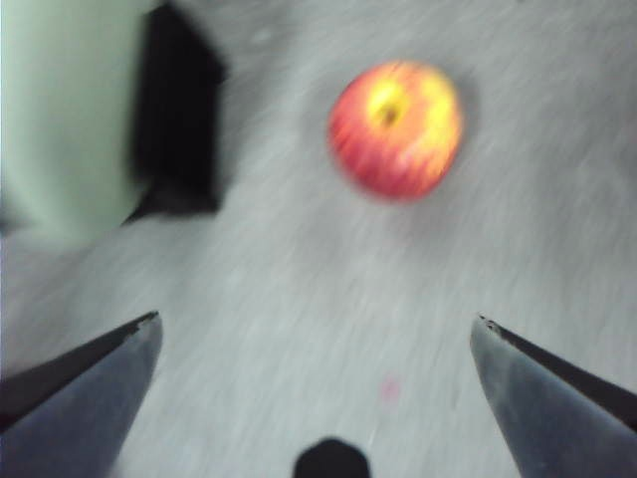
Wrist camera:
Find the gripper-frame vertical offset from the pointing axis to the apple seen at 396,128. Up by 4 cm.
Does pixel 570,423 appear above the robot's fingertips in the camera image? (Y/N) N.
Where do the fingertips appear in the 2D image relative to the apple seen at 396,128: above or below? Below.
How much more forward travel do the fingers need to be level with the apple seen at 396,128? About 14 cm.
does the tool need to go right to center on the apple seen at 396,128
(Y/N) Y.
